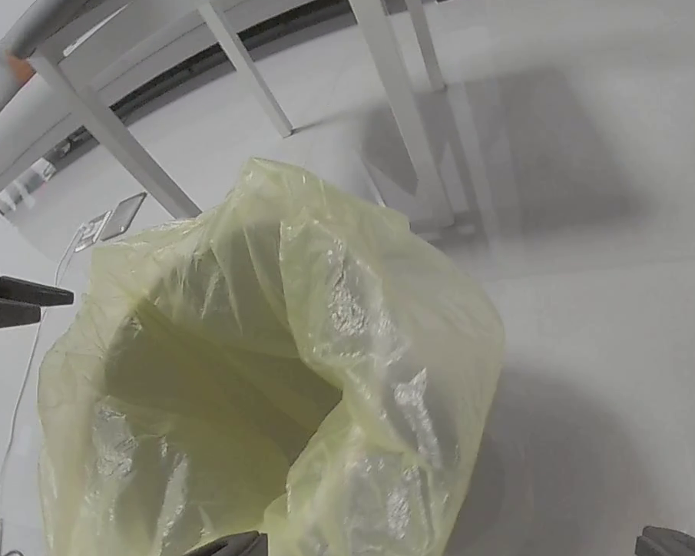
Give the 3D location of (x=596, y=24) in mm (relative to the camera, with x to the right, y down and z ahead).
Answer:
(509, -592, 706)

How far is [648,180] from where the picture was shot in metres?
0.423

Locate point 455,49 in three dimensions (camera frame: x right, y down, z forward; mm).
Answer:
(216, -521, 826)

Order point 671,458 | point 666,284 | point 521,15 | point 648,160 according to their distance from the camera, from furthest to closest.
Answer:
point 521,15
point 648,160
point 666,284
point 671,458

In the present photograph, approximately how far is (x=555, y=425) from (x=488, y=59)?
2.424 ft

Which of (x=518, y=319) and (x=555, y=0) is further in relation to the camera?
(x=555, y=0)

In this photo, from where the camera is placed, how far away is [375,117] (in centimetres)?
76.6

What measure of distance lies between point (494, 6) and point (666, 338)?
0.995 m

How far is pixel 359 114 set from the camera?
2.630 ft

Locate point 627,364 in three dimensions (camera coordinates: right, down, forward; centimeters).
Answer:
(26.9, 7.9, 31.7)

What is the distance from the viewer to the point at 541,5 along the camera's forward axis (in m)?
0.840

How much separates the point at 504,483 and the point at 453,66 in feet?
2.593

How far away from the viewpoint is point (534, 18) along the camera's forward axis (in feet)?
2.645

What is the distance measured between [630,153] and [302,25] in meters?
1.318

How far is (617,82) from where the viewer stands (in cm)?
56.1

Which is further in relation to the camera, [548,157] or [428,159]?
[548,157]

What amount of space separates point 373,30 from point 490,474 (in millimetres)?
419

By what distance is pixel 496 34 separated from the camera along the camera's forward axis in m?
0.809

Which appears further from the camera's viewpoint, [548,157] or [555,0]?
[555,0]

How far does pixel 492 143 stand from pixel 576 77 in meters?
0.235

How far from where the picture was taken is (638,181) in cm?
43.0

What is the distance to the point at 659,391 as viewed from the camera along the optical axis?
28.8 cm

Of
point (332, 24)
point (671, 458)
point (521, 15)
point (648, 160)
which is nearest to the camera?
point (671, 458)
